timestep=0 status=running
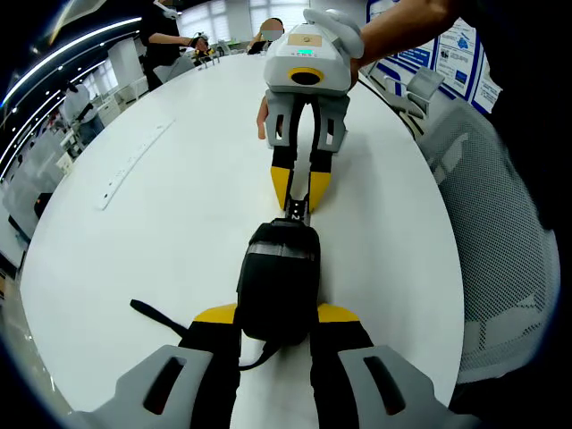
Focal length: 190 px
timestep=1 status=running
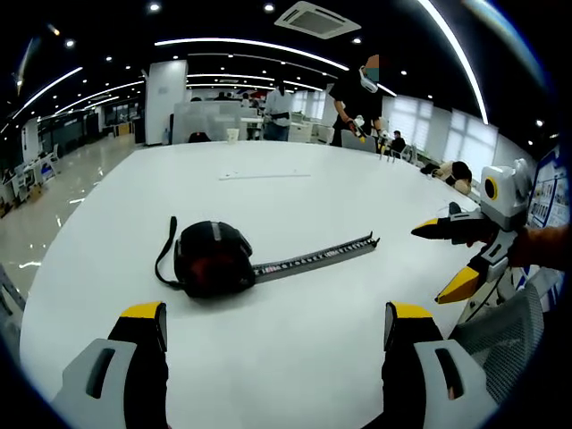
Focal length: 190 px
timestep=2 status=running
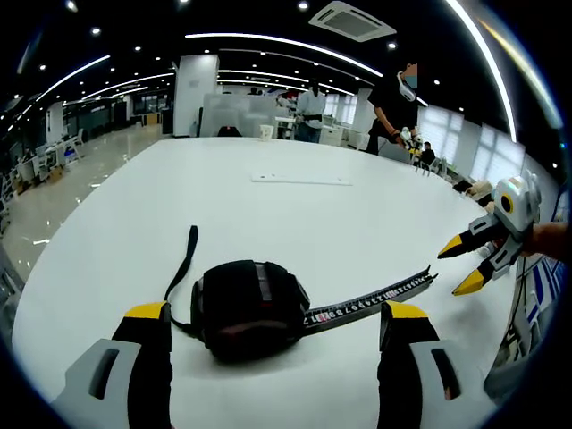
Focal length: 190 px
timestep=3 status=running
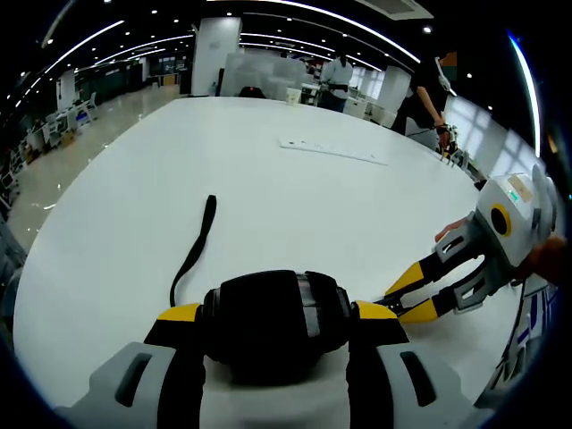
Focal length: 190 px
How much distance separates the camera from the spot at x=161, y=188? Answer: About 241 mm.
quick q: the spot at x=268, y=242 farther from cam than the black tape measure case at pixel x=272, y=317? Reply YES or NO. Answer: YES
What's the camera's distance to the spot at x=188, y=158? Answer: It's about 307 mm away.
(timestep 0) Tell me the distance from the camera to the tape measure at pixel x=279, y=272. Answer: 95 mm, roughly.
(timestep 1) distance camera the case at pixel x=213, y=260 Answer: Its depth is about 168 mm.
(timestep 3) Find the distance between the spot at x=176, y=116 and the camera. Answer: The camera is 501 mm from the spot at x=176, y=116.
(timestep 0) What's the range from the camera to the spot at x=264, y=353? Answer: I'd estimate 128 mm.
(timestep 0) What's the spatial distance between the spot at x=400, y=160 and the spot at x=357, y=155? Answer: Roughly 84 mm in a straight line.
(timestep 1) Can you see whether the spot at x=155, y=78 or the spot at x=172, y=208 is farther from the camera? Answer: The spot at x=155, y=78 is further away.
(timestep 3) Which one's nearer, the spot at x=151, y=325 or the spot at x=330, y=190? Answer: The nearer one is the spot at x=151, y=325.
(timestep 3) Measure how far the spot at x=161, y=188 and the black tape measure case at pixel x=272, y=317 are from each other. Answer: It's about 259 mm.
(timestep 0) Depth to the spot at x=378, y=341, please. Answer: Around 138 mm.
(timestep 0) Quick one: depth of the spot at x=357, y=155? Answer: It's about 279 mm away.
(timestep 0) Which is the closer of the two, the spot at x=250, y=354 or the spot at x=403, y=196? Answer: The spot at x=250, y=354 is closer.
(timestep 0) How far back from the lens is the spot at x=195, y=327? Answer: 76 mm.
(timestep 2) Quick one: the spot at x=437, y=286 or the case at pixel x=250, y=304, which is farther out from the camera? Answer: The spot at x=437, y=286, by depth.
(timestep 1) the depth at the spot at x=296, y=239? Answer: Somewhere near 326 mm.
